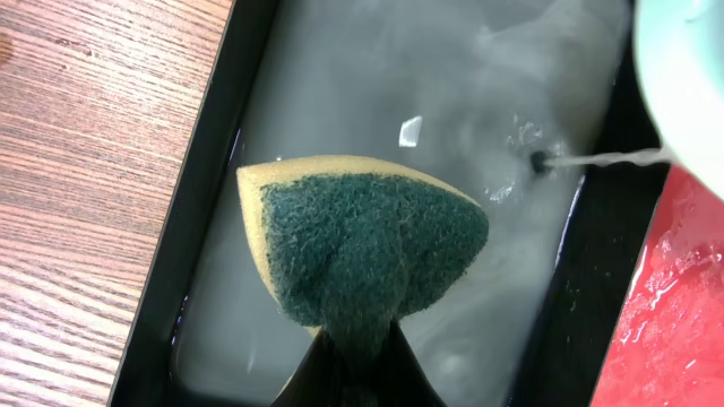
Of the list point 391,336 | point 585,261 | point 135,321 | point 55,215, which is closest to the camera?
point 391,336

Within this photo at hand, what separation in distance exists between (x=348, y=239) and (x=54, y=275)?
0.151m

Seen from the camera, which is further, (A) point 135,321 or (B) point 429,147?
(B) point 429,147

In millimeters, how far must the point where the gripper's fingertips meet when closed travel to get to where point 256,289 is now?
86

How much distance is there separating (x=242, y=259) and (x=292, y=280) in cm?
9.8

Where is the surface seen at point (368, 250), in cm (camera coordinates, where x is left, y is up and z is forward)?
(-0.1, -1.0, 7.7)

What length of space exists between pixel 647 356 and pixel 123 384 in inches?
10.37

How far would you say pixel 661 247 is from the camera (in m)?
0.207

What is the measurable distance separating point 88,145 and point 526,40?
0.207 metres

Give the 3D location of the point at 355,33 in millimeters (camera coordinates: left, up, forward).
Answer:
(3, 78, 167)

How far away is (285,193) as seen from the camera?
2.98 inches

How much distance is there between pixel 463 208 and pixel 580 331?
0.423 feet

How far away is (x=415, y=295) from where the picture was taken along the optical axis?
8.4 cm

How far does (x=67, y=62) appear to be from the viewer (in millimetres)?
149

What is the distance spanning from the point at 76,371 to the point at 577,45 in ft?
0.929

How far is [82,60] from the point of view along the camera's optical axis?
15.0cm

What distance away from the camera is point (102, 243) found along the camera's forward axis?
0.514 ft

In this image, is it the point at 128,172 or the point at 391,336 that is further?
the point at 128,172

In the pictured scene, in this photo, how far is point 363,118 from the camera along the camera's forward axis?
170 millimetres

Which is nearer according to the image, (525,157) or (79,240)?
(79,240)

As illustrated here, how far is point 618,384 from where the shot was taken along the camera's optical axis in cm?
20.9

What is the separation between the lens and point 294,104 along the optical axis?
164 millimetres

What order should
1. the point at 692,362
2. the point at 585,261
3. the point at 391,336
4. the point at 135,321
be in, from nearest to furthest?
the point at 391,336, the point at 135,321, the point at 585,261, the point at 692,362

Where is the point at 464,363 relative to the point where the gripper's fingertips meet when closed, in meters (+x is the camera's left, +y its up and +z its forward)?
(-0.053, -0.049, 0.094)

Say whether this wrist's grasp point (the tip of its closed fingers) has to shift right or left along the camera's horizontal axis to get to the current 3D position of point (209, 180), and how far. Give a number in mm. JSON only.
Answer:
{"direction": "left", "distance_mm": 60}

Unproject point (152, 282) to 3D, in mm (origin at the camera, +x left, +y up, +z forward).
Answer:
(71, -26, 124)

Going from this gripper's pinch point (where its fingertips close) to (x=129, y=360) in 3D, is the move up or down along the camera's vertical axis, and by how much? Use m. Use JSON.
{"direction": "down", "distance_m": 0.020}
